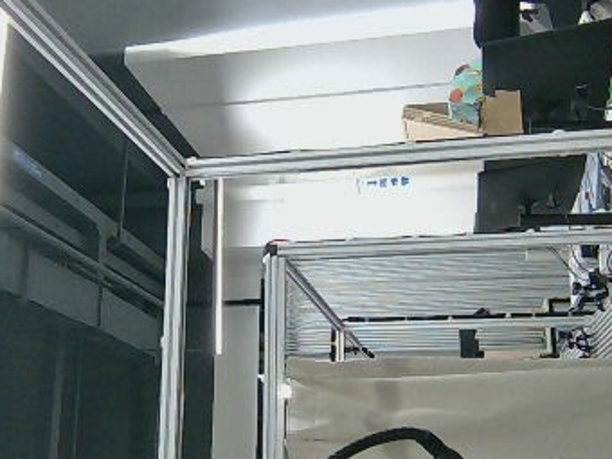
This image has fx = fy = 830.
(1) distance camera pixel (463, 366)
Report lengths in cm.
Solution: about 191.9 cm
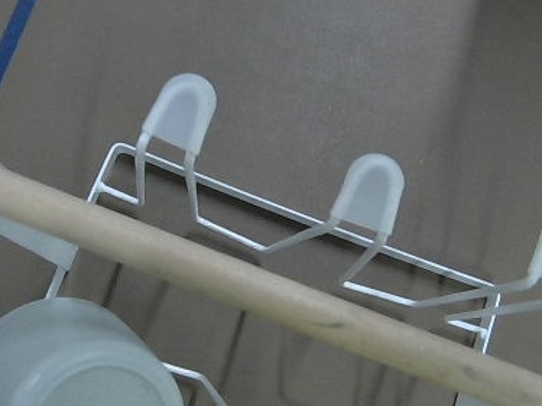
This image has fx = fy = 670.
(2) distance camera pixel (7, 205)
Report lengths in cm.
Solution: about 19.5 cm
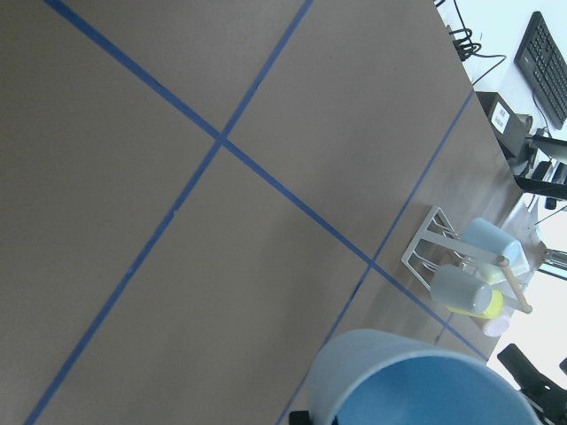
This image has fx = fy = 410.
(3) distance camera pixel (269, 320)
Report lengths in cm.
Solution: about 62.1 cm
